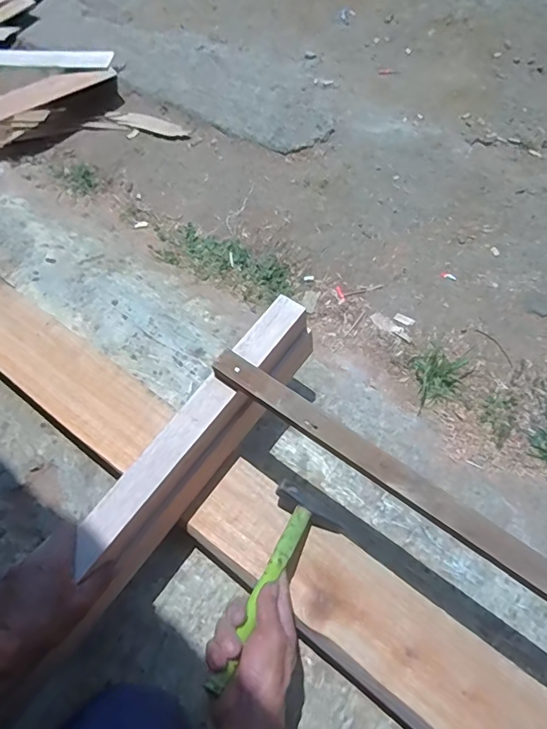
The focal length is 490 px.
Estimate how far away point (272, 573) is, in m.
0.52
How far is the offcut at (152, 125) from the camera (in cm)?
126.6
